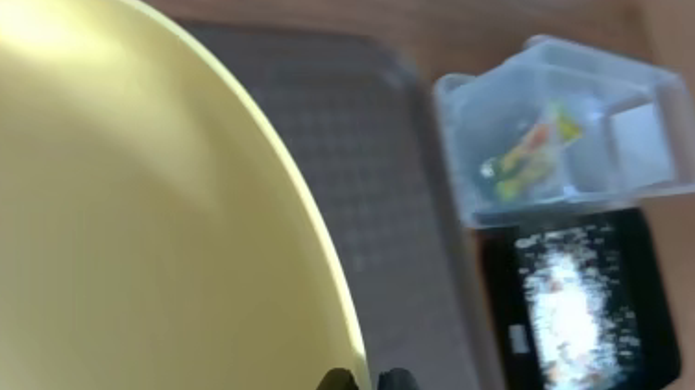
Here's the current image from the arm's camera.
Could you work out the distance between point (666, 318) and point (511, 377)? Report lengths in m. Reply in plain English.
distance from point (666, 318) to point (511, 377) is roughly 0.266 meters
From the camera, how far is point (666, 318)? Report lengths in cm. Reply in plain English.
In this image, the depth of point (666, 318) is roughly 64.5 centimeters.
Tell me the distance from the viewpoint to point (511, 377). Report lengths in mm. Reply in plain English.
From the lens, point (511, 377) is about 489 millimeters away.
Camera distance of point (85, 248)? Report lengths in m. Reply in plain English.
From the viewpoint of this photo, point (85, 248) is 0.129 meters away.
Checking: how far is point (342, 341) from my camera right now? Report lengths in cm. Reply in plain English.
Measured from the camera, point (342, 341) is 10.3 centimeters away.
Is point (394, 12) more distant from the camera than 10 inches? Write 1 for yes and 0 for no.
1
